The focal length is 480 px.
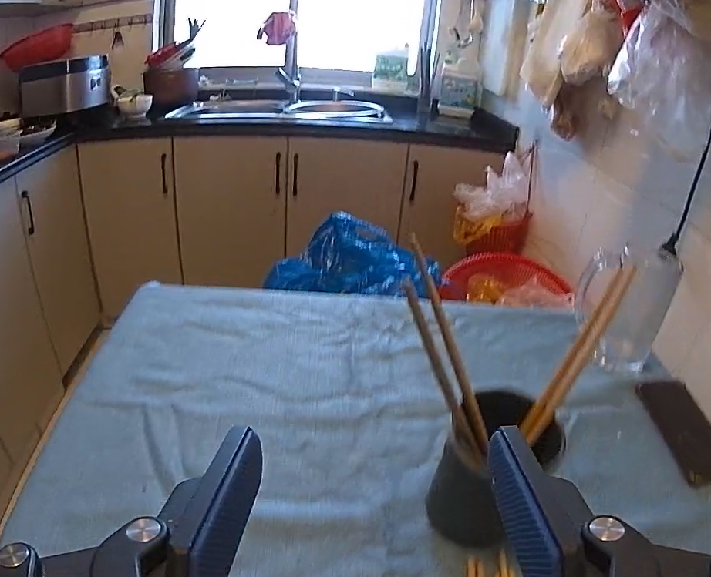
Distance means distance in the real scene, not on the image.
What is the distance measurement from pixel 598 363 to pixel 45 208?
4.689 ft

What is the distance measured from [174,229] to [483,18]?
4.469 feet

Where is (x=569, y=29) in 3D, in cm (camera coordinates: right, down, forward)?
(47.2, -59.3, 87.7)

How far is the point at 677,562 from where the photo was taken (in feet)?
0.206

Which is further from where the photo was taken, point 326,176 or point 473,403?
point 326,176

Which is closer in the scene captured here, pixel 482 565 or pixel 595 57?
pixel 482 565

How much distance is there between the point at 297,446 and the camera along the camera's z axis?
395mm

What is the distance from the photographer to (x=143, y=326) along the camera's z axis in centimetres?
52.3

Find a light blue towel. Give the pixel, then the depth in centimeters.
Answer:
(265, 386), 45.8 centimeters

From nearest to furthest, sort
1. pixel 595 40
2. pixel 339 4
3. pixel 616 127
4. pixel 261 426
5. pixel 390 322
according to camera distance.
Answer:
1. pixel 261 426
2. pixel 390 322
3. pixel 595 40
4. pixel 616 127
5. pixel 339 4

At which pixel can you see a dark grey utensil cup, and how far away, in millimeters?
(462, 498), 295 millimeters

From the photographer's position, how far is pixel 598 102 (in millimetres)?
868

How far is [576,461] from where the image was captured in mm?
394

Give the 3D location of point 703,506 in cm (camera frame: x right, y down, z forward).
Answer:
(34.0, 21.0, 33.5)

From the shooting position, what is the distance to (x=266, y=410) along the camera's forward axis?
1.412 ft

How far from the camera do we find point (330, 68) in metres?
1.840

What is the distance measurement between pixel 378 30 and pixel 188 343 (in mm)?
1726

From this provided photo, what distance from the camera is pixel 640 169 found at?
2.532ft

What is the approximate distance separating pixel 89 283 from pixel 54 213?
0.357m
